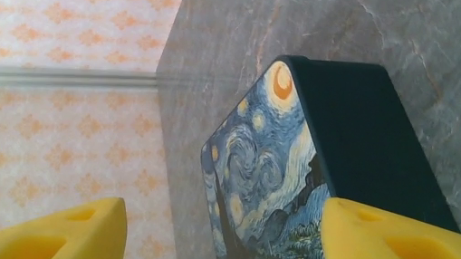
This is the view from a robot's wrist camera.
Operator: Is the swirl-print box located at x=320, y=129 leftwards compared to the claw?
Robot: no
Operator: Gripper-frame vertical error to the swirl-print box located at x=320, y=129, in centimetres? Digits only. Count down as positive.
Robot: 3
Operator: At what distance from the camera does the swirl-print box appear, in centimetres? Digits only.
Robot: 18
